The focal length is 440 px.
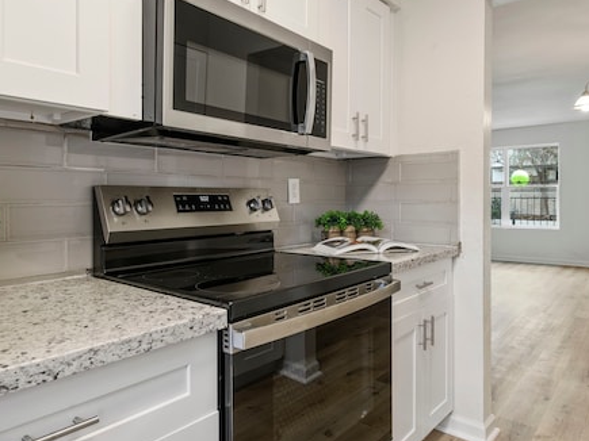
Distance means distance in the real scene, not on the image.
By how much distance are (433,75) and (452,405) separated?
162 cm

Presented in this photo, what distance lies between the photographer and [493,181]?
26.3ft

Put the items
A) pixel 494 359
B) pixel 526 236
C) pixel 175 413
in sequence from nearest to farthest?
1. pixel 175 413
2. pixel 494 359
3. pixel 526 236

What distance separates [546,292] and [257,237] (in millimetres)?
4724

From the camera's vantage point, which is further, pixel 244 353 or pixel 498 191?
pixel 498 191

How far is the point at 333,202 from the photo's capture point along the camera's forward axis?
2.43m

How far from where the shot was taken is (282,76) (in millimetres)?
1488

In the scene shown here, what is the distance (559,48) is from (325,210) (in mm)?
2990

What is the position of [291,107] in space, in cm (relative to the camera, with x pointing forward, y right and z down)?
(153, -1, -39)

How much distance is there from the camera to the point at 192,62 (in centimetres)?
121

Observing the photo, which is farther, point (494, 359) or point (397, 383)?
point (494, 359)

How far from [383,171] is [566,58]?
2.99 meters

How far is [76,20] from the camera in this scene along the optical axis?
1050mm

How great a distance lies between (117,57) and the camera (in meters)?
1.13

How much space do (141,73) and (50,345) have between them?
0.74 meters

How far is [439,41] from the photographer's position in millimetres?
2171

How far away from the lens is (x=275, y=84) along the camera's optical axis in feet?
4.82

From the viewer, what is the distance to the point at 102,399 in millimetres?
800

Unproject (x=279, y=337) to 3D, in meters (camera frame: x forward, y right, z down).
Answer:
(1.06, -0.03, 0.28)

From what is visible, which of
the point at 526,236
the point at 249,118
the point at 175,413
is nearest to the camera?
the point at 175,413

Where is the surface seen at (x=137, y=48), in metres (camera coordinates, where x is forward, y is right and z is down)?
(1.17, -0.41, -0.46)

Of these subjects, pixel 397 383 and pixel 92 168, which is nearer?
pixel 92 168

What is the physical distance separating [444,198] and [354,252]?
61 cm
